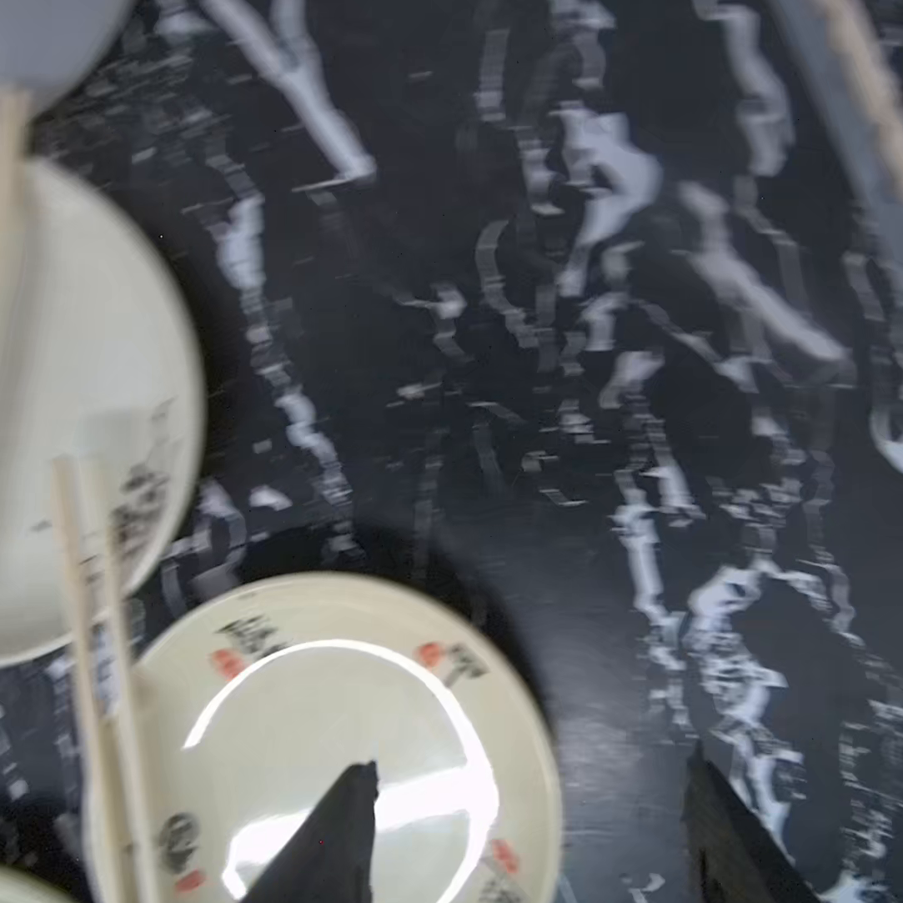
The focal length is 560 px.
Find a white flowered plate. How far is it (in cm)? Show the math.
Position in the image: (317, 672)
Endpoints: (154, 770), (555, 770)
Size in pixels = 555 - 154 = 401 px
Real size ≈ 13.1 cm
Distance = focal length * real size / size in pixels = 560 * 13.1 / 401 = 18.3 cm
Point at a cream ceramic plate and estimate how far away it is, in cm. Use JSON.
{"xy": [100, 370], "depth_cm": 18.3}
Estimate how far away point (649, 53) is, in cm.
18.6
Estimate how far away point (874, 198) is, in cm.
18.8
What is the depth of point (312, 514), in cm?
19.1
